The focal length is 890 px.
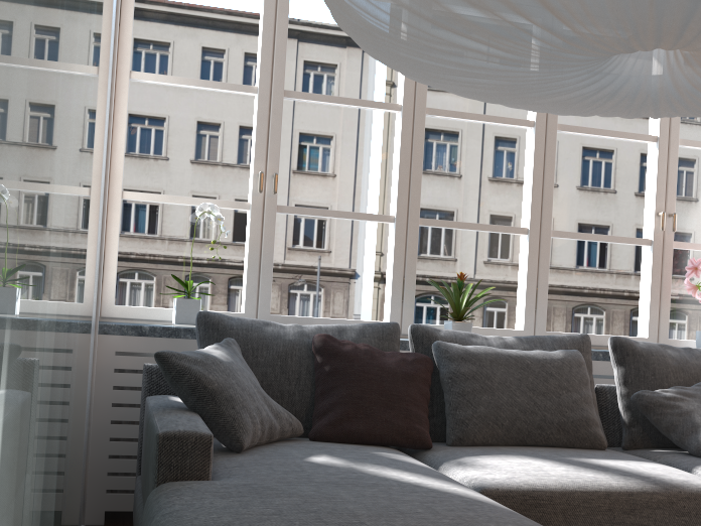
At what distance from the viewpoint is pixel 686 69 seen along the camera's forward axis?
1.99m

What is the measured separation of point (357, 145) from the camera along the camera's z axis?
192 feet

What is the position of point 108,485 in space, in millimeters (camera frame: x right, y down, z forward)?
(-973, 892, 3534)

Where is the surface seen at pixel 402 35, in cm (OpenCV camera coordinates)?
(11, -47, 188)

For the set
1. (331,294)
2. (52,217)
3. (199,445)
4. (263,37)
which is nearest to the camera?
(52,217)

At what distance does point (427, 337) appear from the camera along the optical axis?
3617 millimetres

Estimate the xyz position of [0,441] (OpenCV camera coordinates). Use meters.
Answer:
(-0.26, 0.13, 0.65)

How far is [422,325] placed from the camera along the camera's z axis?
3.65 meters

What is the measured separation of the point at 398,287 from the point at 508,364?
0.86 meters

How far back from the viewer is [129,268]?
5959cm

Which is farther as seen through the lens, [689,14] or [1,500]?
[689,14]

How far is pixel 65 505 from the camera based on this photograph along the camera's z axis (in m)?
1.85

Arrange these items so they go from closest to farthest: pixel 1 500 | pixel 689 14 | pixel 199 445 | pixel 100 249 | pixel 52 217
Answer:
pixel 1 500 → pixel 52 217 → pixel 689 14 → pixel 199 445 → pixel 100 249

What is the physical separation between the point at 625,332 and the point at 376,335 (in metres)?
50.1

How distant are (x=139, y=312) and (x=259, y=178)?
0.80 m

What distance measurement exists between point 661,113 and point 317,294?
56.0 meters

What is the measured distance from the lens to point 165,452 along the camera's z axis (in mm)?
2385

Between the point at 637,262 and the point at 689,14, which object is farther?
the point at 637,262

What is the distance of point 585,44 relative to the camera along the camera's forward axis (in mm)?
1741

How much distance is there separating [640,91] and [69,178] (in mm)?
1374

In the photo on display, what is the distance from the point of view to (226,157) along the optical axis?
195 feet

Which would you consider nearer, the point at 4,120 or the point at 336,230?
the point at 4,120

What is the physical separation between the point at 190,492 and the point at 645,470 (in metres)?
1.65
